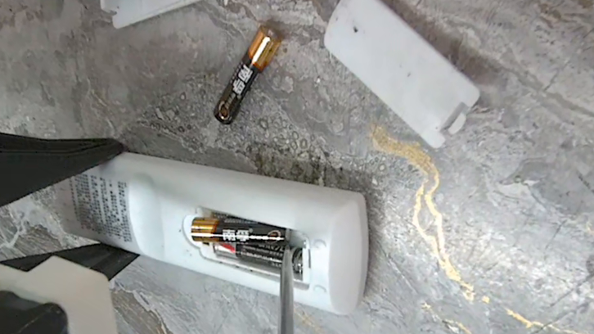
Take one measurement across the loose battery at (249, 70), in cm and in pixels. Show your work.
True span ≈ 4.4 cm
Edges: (220, 122), (274, 28)
Apparent span = √((274 − 220)² + (122 − 28)²) = 108 px
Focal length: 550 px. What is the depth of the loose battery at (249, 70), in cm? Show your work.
Distance = focal length × true span ÷ apparent span = 550 × 4.4 ÷ 108 = 22.4 cm
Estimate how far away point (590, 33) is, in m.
0.17
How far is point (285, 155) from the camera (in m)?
0.24
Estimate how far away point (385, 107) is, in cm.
20.8
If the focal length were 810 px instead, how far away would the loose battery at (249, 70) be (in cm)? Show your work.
Distance = focal length × true span ÷ apparent span = 810 × 4.4 ÷ 108 = 33.0 cm
